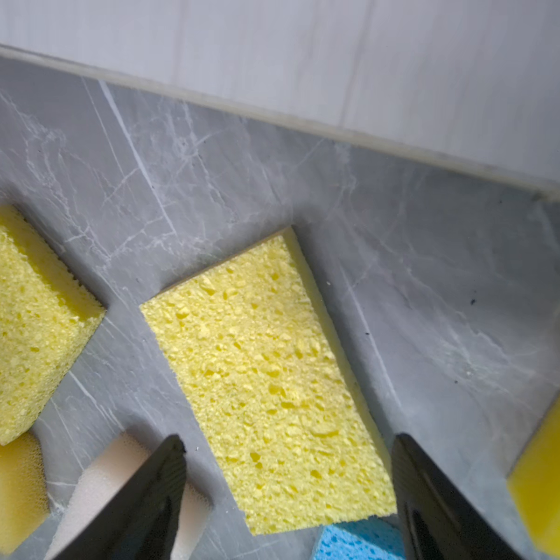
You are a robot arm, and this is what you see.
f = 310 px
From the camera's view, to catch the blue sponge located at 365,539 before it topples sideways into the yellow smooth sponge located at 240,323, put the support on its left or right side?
Left
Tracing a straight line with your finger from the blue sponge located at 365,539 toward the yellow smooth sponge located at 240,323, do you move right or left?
Left
